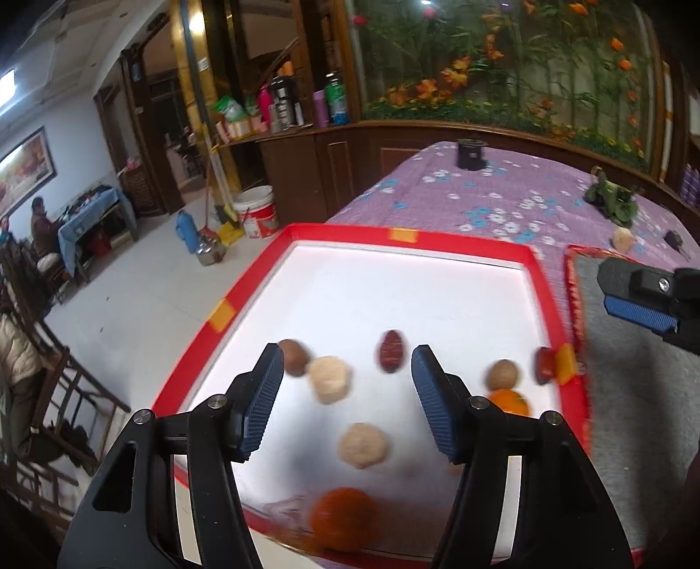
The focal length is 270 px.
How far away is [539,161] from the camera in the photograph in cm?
55.4

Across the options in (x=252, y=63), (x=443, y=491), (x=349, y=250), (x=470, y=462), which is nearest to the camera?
(x=470, y=462)

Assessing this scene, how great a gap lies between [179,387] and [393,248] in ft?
0.771

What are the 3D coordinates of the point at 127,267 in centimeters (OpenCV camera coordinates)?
(-221.9, -18.9, 207.4)

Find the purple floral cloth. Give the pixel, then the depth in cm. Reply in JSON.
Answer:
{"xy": [561, 212], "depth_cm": 33.7}

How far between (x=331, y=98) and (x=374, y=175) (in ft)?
1.756

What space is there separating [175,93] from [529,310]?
17.322ft

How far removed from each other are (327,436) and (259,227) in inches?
75.92

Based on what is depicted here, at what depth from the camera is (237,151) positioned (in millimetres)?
1792

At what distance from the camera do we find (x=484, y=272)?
0.784 ft

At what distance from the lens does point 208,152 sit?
168.6cm

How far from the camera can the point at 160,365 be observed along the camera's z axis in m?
1.170

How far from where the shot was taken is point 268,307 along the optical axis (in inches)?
9.26

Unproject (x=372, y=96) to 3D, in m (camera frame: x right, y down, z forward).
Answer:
(0.148, -1.080, 1.264)

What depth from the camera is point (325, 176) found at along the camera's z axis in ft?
4.938

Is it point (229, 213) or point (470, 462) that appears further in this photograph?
point (229, 213)

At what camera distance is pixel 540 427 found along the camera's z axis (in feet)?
0.184

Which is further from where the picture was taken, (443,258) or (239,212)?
(239,212)
